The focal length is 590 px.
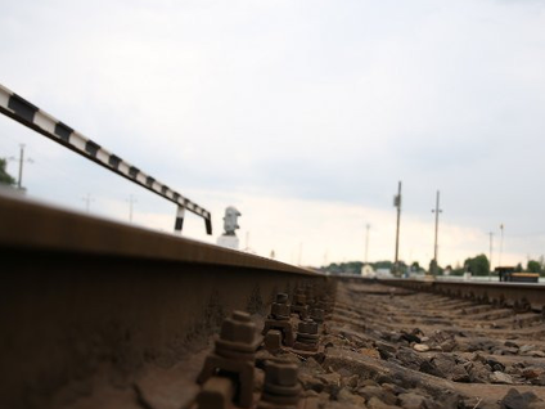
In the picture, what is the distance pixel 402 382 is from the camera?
9.41 feet

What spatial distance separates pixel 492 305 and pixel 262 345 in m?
8.50

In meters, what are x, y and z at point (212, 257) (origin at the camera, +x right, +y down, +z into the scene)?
(-0.23, 0.21, 2.36)

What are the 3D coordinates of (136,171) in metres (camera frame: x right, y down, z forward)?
(-1.78, -0.43, 8.02)

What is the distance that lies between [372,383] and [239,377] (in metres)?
1.14

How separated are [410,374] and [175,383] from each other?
5.80 ft

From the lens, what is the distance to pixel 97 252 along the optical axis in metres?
1.21

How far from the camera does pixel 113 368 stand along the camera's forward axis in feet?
4.99

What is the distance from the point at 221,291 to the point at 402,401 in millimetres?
943

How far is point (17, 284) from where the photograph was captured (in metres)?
1.17

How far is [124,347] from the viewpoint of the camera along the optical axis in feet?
5.24

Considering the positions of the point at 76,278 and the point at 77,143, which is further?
the point at 77,143

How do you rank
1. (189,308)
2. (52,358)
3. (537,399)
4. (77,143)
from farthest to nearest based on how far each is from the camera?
(77,143), (537,399), (189,308), (52,358)

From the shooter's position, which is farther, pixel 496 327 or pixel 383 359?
pixel 496 327

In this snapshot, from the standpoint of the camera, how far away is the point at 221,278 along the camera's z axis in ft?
9.11

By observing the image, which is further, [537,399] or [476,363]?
[476,363]

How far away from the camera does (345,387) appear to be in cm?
242

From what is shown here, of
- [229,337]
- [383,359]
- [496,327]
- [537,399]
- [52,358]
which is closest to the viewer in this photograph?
[52,358]

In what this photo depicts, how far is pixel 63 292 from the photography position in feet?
4.34

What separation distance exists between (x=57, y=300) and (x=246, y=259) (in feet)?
6.22

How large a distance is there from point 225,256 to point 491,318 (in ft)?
23.8

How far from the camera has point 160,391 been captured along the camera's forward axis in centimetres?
157

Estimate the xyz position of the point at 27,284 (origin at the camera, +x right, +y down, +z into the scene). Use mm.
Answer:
(-471, 156, 1201)
